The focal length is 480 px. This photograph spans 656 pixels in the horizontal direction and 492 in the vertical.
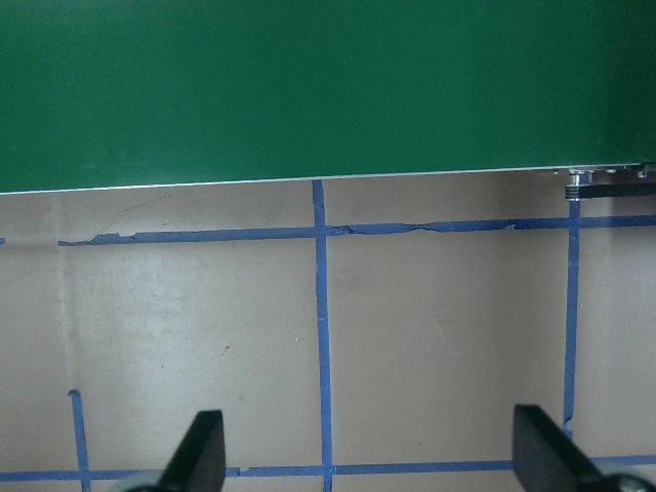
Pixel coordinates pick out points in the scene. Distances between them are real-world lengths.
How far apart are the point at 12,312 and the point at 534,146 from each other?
49.7 cm

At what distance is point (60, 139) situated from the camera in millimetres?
369

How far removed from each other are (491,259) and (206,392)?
1.000 feet

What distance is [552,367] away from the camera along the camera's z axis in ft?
1.516

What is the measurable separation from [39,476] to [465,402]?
43.9 centimetres

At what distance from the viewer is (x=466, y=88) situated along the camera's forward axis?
0.361 metres

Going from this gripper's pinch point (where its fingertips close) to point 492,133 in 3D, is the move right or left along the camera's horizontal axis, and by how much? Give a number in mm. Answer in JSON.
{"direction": "right", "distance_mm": 112}

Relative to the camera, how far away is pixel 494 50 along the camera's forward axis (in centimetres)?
35.8

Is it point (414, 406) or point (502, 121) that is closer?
point (502, 121)

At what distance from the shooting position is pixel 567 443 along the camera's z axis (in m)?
0.120

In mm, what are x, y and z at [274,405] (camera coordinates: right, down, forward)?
(-55, 157, 471)

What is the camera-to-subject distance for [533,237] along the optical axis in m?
0.447

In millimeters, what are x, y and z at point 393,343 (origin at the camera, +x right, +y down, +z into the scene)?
(61, 95, 462)

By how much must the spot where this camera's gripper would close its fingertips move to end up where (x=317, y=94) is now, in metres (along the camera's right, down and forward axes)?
(-0.022, -0.173, 0.203)

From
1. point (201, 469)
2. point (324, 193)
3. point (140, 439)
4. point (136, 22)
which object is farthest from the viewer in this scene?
point (140, 439)

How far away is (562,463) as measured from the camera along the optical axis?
0.114 meters

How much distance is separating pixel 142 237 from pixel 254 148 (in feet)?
0.529

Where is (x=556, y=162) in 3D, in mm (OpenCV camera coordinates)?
(174, -64, 366)

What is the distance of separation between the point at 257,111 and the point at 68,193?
0.216m

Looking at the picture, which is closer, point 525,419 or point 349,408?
point 525,419

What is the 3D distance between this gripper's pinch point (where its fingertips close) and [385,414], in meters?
0.332

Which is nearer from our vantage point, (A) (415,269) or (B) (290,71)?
(B) (290,71)

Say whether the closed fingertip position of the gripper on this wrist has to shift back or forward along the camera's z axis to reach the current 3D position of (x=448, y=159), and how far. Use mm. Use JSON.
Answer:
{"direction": "forward", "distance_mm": 207}

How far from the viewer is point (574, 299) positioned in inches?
17.87

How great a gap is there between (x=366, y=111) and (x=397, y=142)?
0.111ft

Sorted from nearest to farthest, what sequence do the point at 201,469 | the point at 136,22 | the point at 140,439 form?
the point at 201,469
the point at 136,22
the point at 140,439

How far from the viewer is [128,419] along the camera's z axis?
1.560 ft
